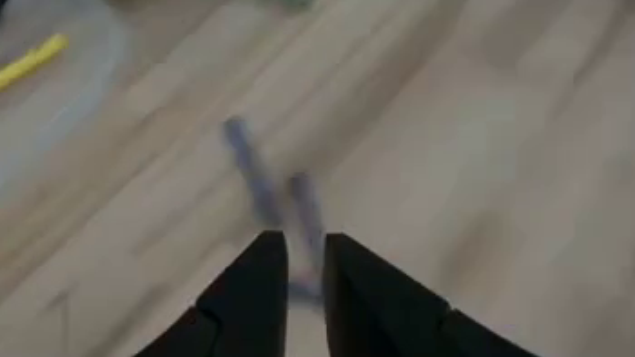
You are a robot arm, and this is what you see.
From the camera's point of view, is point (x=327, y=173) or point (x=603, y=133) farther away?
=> point (x=603, y=133)
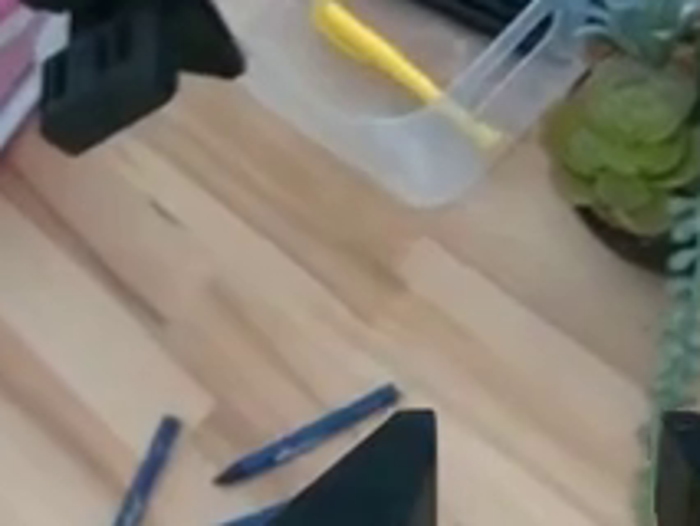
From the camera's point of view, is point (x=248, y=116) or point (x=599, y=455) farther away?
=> point (x=248, y=116)
